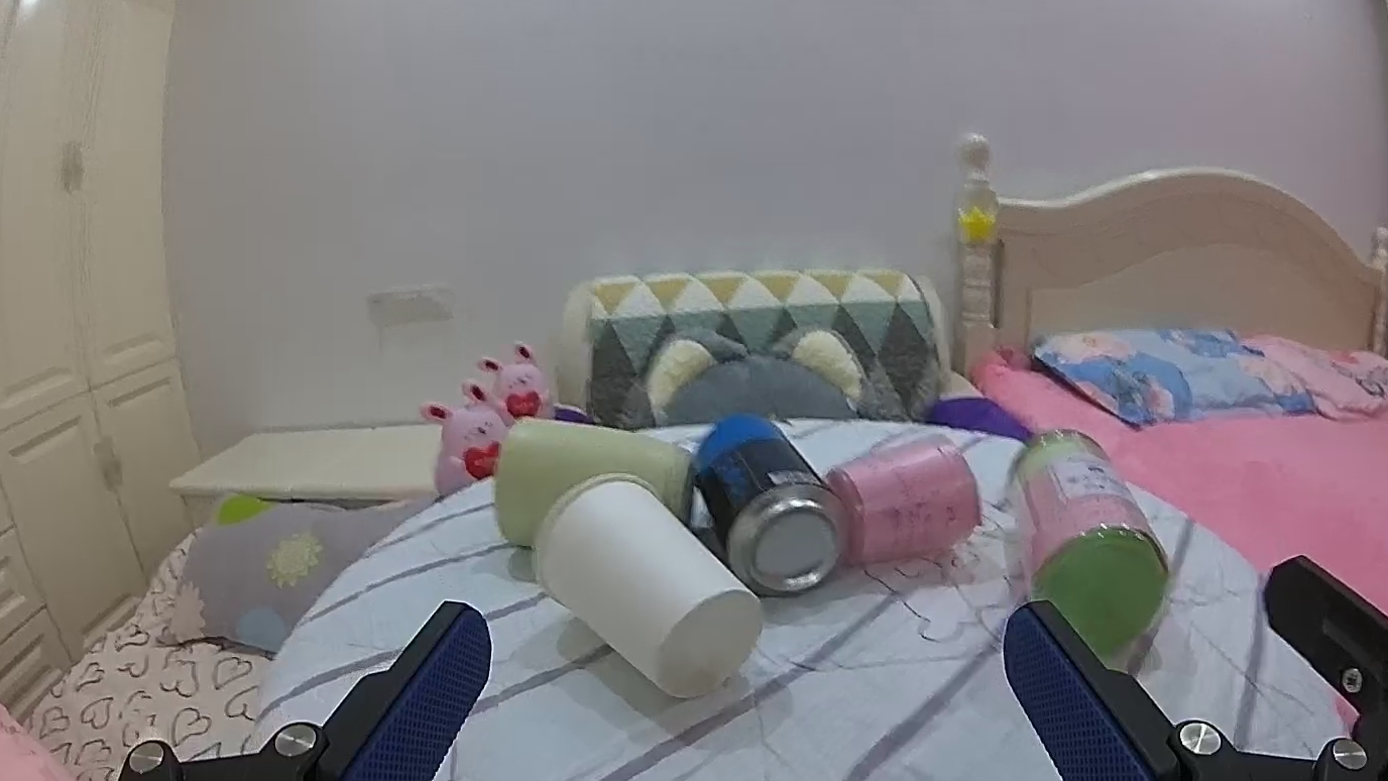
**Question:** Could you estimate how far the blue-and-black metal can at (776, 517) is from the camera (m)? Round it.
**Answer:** 0.29 metres

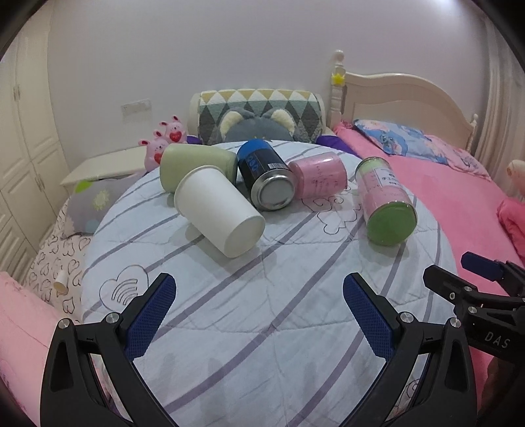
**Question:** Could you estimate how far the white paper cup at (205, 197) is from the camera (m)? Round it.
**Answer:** 0.19 metres

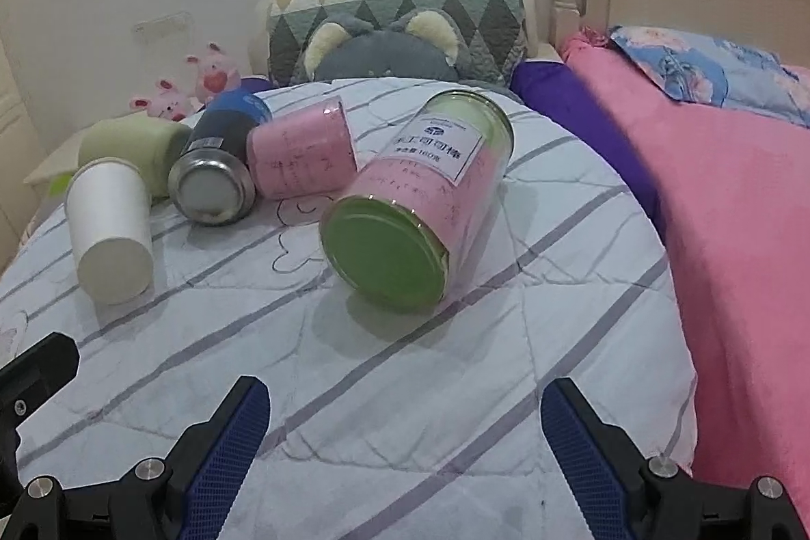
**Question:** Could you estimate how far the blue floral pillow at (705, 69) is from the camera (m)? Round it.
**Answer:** 0.73 metres

